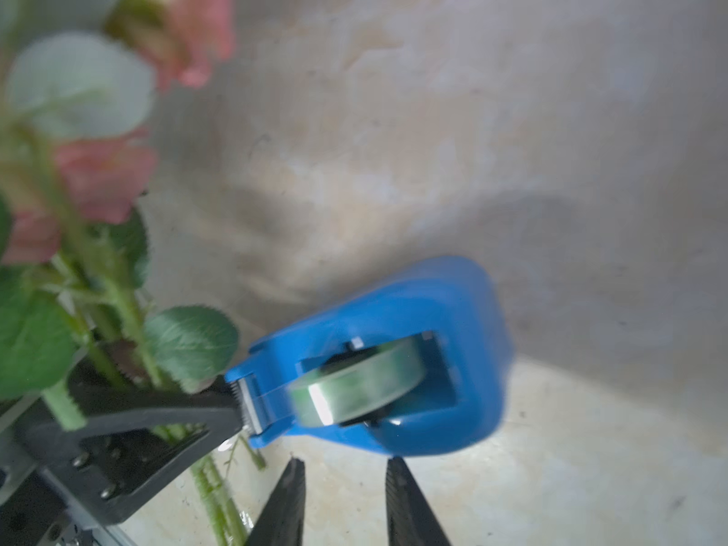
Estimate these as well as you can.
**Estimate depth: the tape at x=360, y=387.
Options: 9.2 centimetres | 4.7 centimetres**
9.2 centimetres

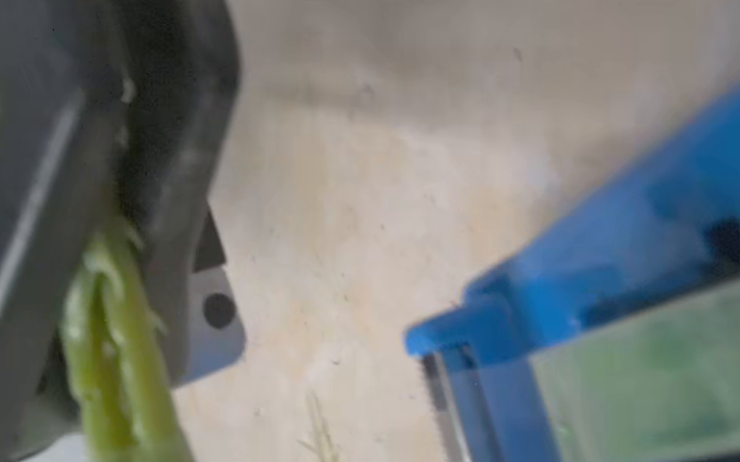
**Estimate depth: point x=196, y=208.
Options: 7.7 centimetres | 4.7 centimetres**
7.7 centimetres

